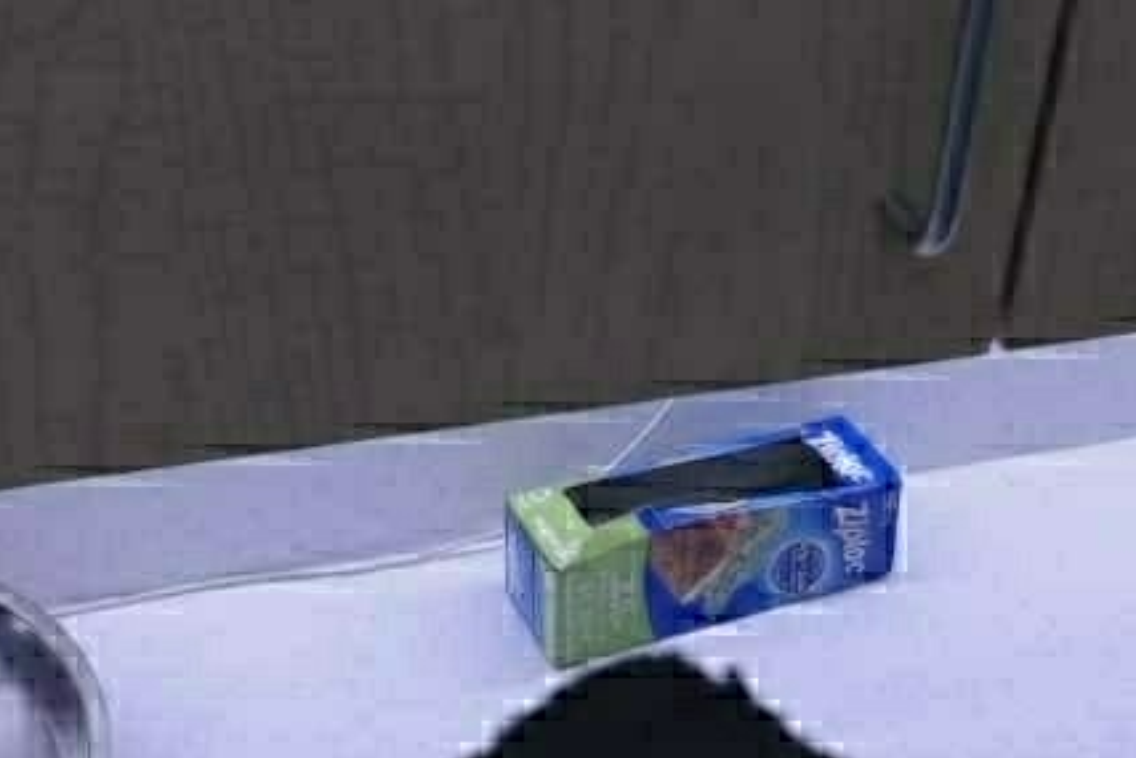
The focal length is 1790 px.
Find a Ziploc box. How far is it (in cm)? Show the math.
Pixel: (586, 573)
Endpoints: (682, 456), (726, 617)
Size in pixels = sqrt((726 - 682)**2 + (617 - 456)**2) = 167 px
Physical size ~ 7.4 cm
Depth = focal length * physical size / size in pixels = 1790 * 7.4 / 167 = 79.3 cm
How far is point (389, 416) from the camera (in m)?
0.752
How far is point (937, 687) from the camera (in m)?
0.789
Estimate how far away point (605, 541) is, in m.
0.744
